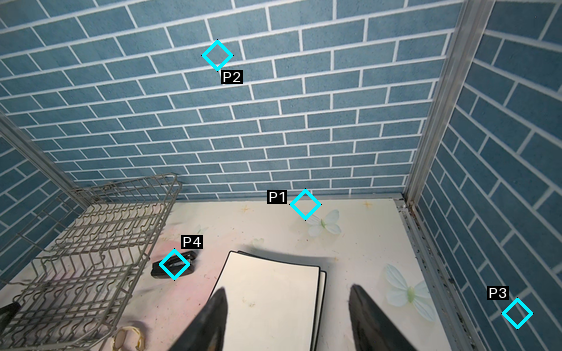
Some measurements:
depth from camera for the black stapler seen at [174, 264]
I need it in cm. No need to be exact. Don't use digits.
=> Fifty-one centimetres
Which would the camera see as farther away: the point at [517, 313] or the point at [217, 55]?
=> The point at [217, 55]
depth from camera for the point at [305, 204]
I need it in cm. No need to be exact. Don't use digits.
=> Sixty-three centimetres
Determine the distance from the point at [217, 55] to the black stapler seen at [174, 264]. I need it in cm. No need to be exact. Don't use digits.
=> Forty-nine centimetres
